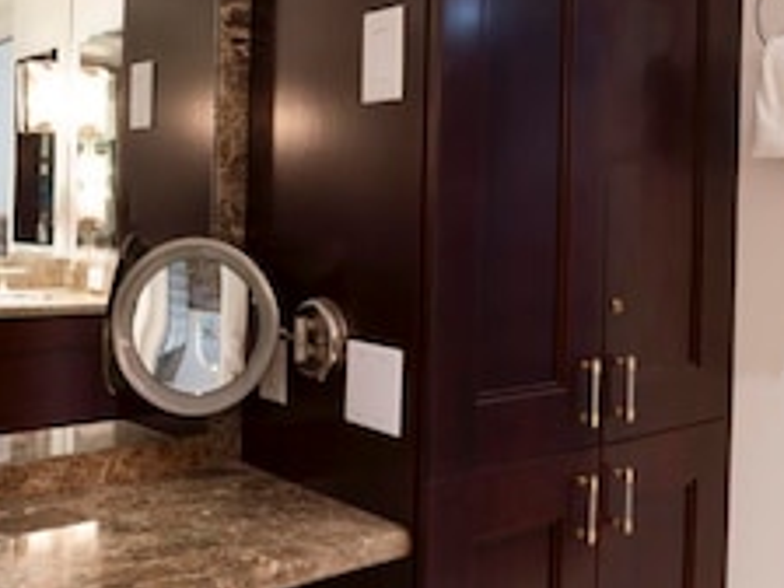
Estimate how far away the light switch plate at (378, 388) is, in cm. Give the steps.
Edge pixels: (376, 342), (373, 432)
Actual span ~ 13.4 cm
Apparent span = sqrt((376 - 373)**2 + (432 - 342)**2) = 90 px
Focal length ~ 970 px
Distance from the camera = focal length * actual span / apparent span = 970 * 13.4 / 90 = 144.4 cm
